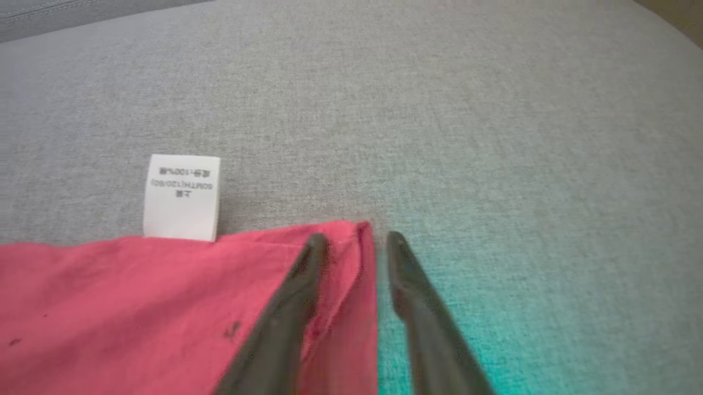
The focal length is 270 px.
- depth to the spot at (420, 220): 11.1 cm.
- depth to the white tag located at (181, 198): 10.3 cm.
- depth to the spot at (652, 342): 9.3 cm.
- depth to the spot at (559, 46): 16.5 cm.
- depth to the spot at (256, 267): 10.2 cm.
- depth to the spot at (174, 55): 16.2 cm.
